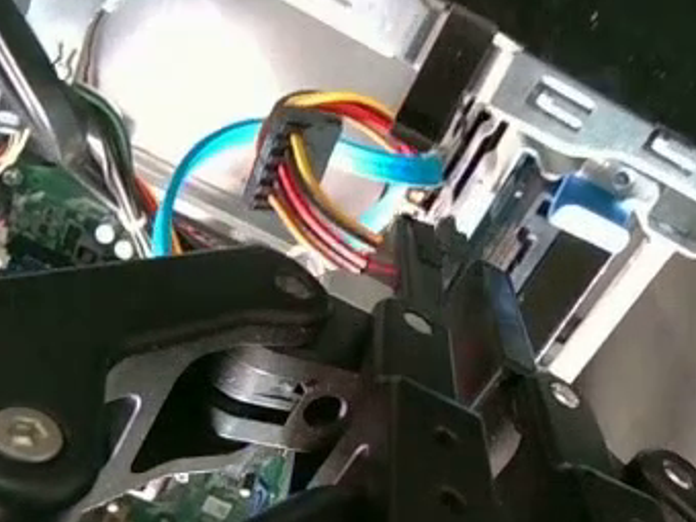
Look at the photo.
<question>So how far away from us is the spot at column 649, row 60 in this picture? [meters]</question>
<answer>0.140</answer>
<question>Which has the larger distance to the camera, the spot at column 609, row 207 or the spot at column 44, row 437?</question>
<answer>spot at column 609, row 207</answer>
<question>Find the difference in distance from the camera, the spot at column 625, row 232 versus the spot at column 553, row 9. [meters]</question>
<answer>0.027</answer>
<question>Need depth of the spot at column 258, row 162 from the camera. [meters]</question>
<answer>0.176</answer>
<question>Tell me the distance between the camera and the spot at column 342, row 387. [meters]</question>
<answer>0.115</answer>
